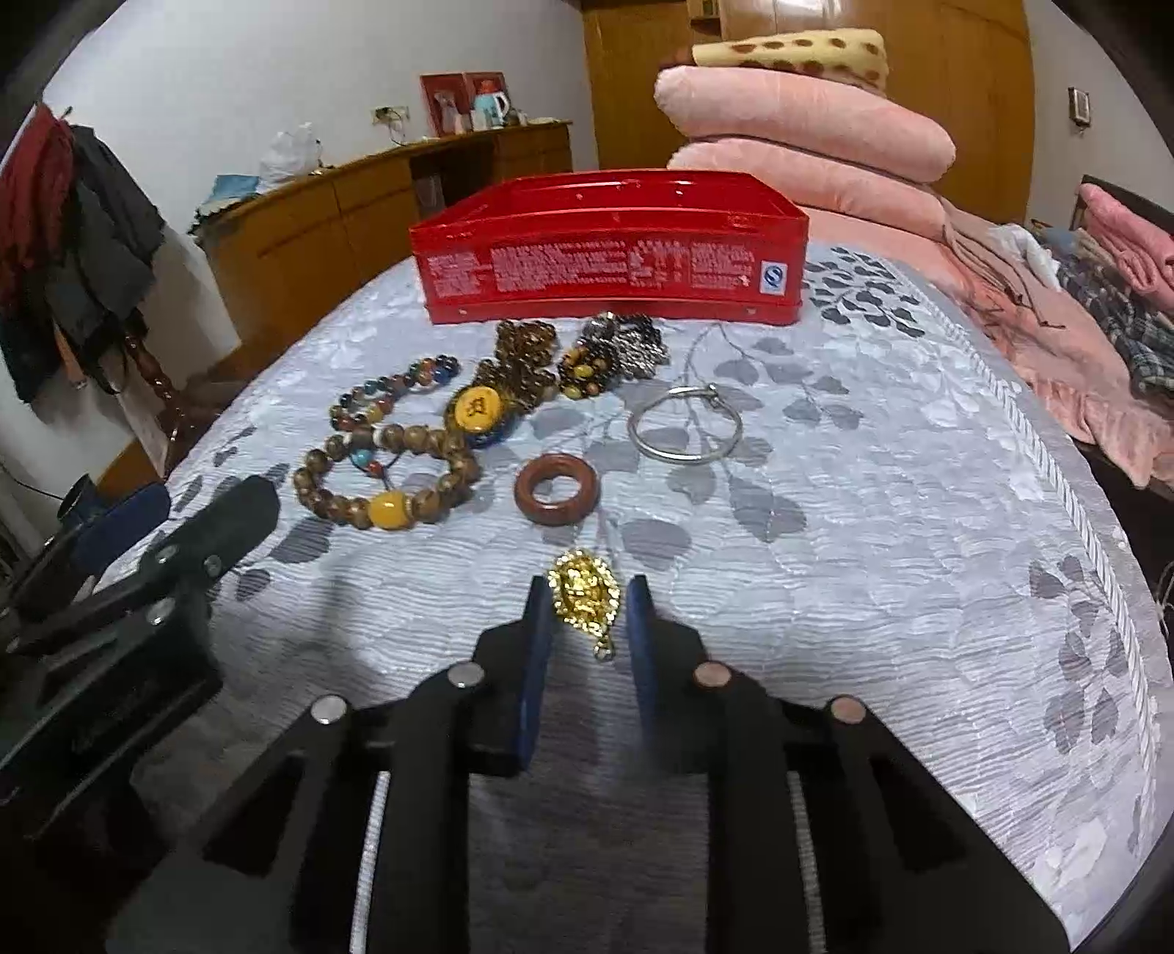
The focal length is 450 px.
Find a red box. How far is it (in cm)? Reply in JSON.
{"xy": [666, 243], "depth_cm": 22.1}
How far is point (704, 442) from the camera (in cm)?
17.4
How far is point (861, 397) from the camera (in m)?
0.188
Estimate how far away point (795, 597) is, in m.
0.123
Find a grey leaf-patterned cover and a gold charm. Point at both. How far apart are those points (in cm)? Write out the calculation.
Grey leaf-patterned cover: at (902, 541), depth ≈ 13.0 cm
Gold charm: at (585, 588), depth ≈ 12.9 cm
Offset across the image ≈ 11.2 cm
Depth offset = 13.0 − 12.9 = 0.1 cm
Distance = √(offset across the image² + depth offset²) = √(11.2² + 0.1²) = 11.2 cm
